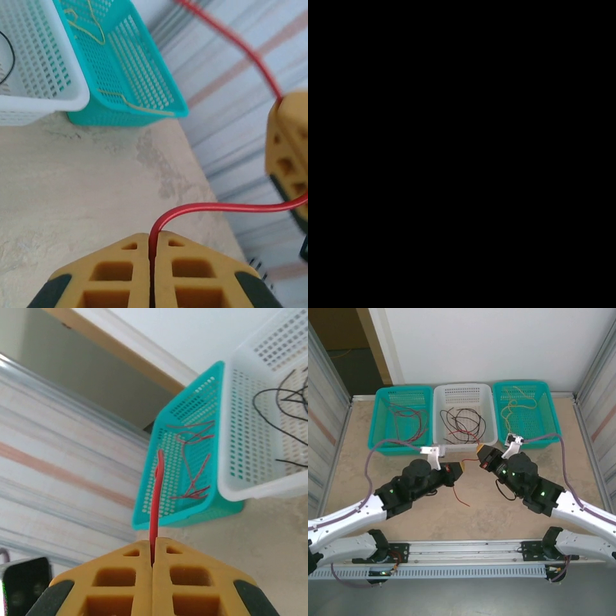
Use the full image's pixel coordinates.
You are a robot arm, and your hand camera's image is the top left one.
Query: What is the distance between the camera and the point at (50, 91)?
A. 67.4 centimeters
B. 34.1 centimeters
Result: B.
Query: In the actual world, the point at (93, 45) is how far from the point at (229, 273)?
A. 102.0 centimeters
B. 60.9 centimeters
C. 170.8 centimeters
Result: B.
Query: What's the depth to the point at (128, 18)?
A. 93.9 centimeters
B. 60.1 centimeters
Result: B.
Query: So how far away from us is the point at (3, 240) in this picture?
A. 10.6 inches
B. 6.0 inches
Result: A.
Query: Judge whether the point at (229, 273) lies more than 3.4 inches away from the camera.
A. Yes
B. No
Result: B.
